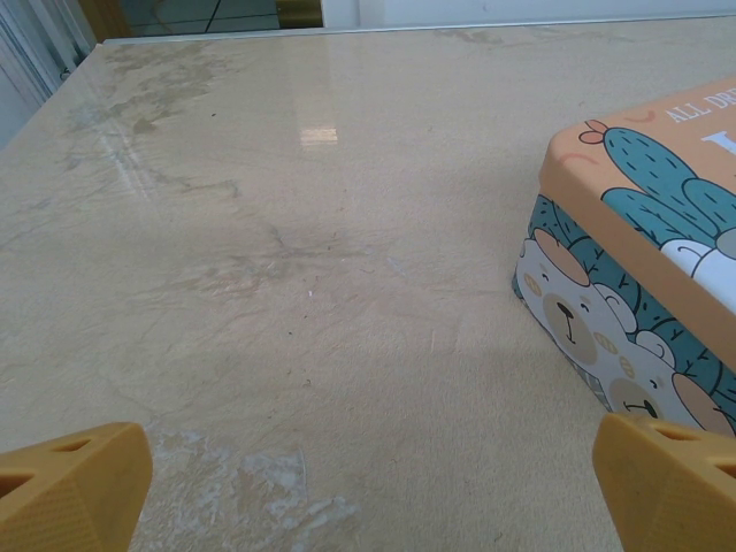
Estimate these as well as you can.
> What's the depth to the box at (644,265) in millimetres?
The box at (644,265) is at a depth of 124 mm.
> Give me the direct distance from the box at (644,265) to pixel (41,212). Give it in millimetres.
Going straight from the box at (644,265) to pixel (41,212) covers 293 mm.
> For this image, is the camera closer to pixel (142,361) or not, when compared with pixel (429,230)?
yes
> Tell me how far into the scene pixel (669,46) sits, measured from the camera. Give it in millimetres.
Pixel (669,46) appears at a camera distance of 327 mm.
